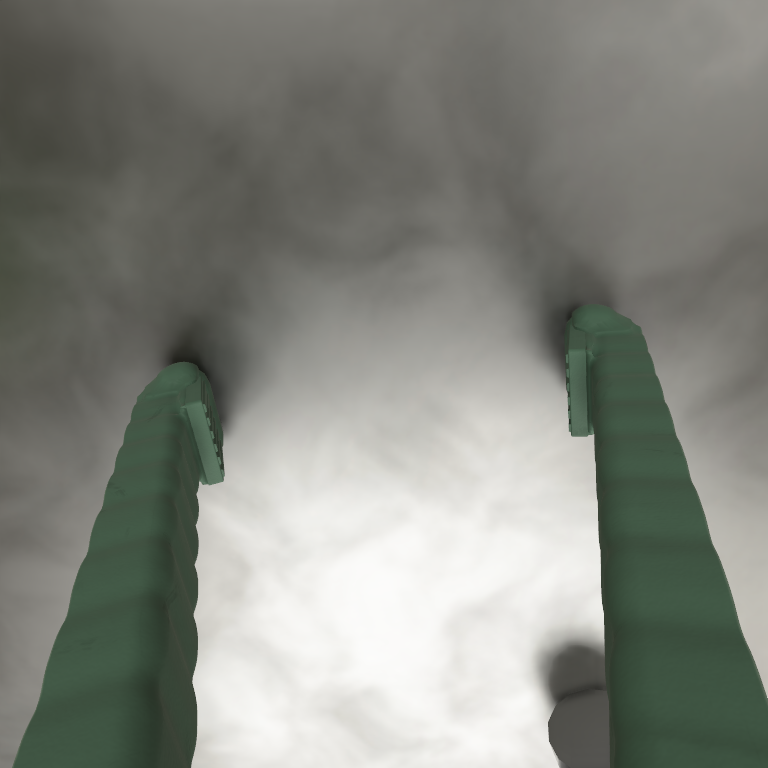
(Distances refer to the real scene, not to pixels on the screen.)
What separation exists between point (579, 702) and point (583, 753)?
2.6 centimetres

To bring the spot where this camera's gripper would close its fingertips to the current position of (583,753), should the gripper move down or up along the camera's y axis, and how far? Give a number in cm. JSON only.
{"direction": "down", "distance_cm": 17.3}

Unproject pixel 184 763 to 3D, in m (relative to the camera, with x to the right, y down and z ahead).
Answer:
(-0.032, 0.060, 0.090)

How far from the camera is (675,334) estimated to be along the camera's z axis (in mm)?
227

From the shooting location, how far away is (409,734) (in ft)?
0.99

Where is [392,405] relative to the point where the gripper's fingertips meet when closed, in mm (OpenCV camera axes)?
(2, 11, 4)

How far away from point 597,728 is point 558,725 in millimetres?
18

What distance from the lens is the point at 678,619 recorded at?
0.08 m

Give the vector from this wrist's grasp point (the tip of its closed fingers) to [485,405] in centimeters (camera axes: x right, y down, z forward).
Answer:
(4.1, 1.1, 0.4)

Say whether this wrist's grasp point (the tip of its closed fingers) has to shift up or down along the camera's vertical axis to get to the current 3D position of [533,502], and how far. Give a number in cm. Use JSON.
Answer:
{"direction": "down", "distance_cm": 5.5}

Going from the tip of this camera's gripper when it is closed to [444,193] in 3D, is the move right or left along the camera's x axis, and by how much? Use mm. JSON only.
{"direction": "right", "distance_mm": 21}

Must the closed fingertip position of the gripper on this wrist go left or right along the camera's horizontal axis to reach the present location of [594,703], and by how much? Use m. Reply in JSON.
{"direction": "right", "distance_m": 0.103}

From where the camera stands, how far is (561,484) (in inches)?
9.85

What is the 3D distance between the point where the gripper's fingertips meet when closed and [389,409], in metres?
0.01

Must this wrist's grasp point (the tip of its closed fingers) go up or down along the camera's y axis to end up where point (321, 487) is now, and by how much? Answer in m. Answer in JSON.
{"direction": "down", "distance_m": 0.047}

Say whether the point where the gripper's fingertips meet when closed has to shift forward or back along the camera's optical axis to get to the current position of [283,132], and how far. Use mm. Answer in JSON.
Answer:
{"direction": "back", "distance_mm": 32}

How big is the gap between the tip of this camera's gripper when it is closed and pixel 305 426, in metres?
0.04

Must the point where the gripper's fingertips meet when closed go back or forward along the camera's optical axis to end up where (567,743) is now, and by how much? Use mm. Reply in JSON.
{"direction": "forward", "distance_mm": 36}

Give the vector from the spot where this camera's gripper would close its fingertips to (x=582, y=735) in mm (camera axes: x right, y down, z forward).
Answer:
(93, 170, 37)
